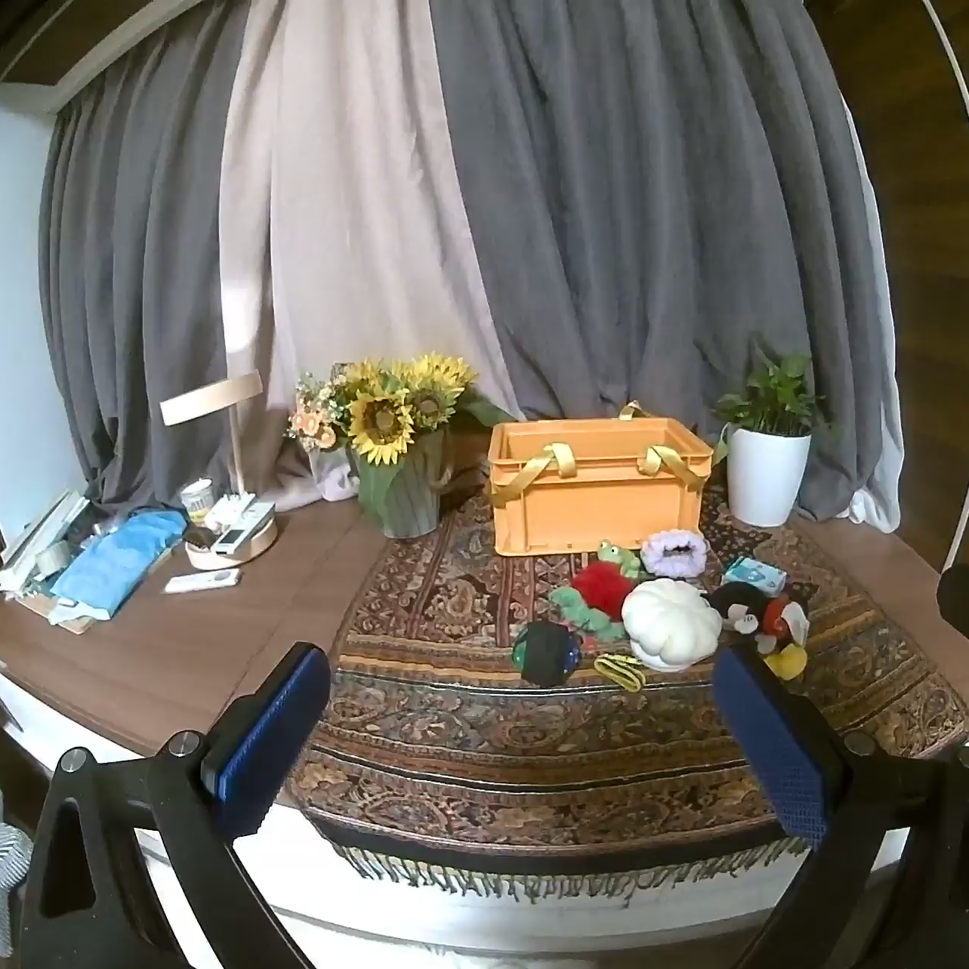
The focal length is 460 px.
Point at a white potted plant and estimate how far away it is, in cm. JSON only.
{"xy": [772, 421], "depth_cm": 61.6}
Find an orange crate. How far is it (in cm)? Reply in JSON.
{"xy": [570, 486], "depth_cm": 58.7}
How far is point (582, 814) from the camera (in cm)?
28.9
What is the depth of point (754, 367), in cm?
69.8
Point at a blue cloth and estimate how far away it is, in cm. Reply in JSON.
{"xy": [125, 550], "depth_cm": 62.2}
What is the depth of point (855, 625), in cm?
43.1
